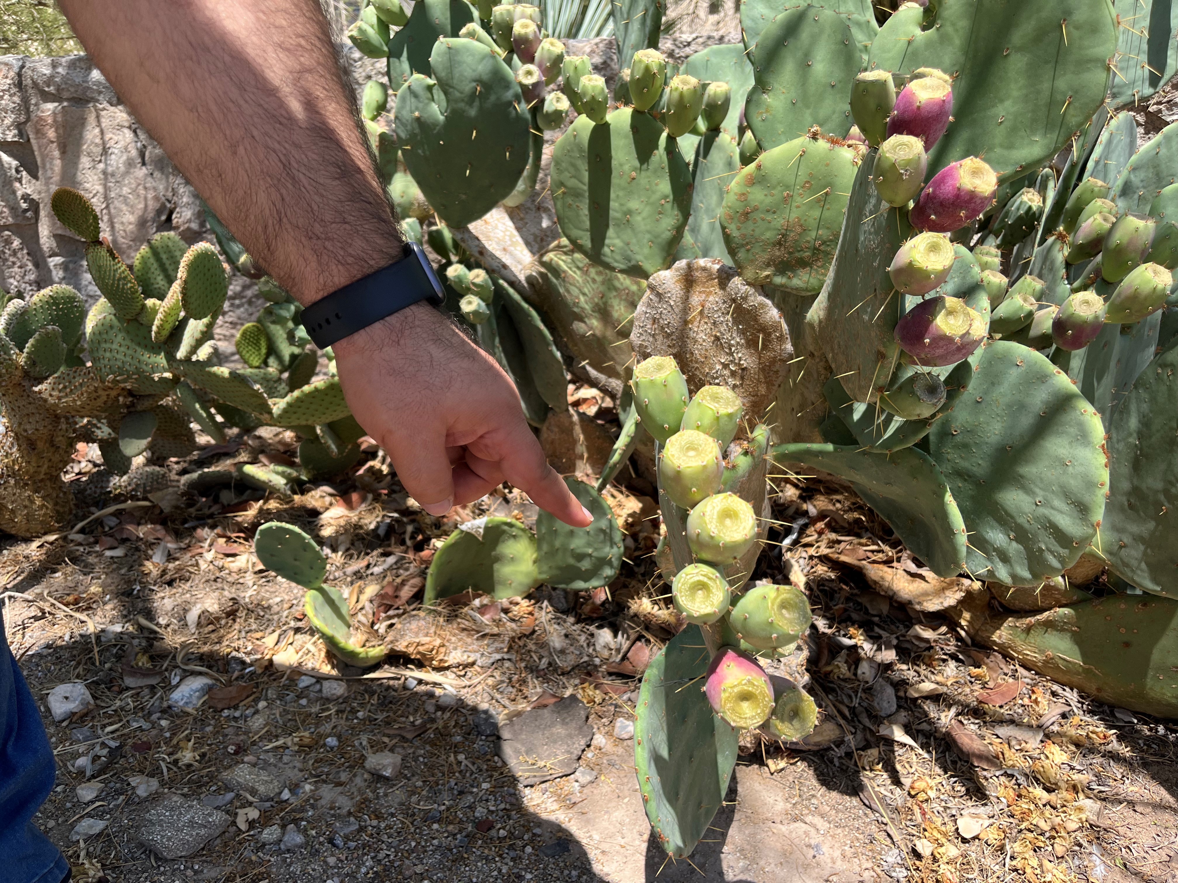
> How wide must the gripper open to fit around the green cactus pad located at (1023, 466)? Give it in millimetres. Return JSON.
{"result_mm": 111}
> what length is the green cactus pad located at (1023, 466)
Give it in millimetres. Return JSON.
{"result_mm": 167}
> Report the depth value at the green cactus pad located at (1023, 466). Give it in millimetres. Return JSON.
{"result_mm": 712}
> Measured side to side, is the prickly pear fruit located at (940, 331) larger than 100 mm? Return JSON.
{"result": false}
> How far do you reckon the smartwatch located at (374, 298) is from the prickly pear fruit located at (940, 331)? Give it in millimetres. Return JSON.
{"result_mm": 318}
